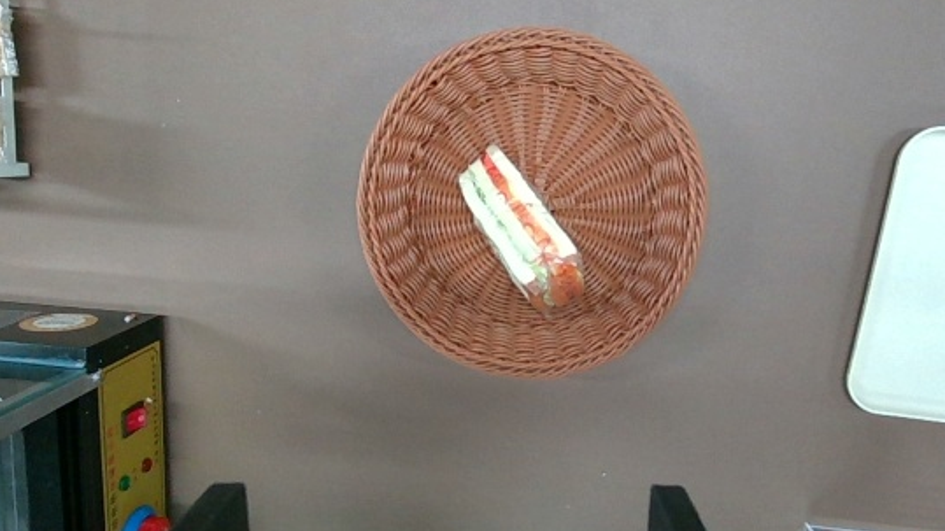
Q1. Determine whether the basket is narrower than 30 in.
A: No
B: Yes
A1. B

